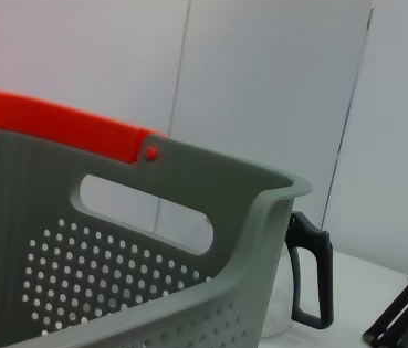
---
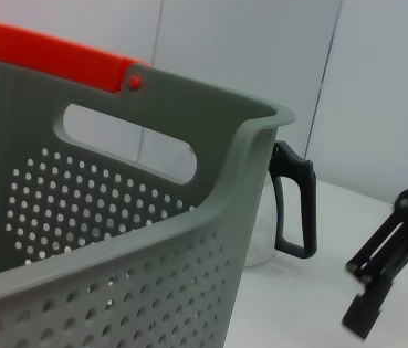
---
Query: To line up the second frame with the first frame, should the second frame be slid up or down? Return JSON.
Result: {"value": "down"}
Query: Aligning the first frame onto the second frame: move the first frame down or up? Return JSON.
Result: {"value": "up"}
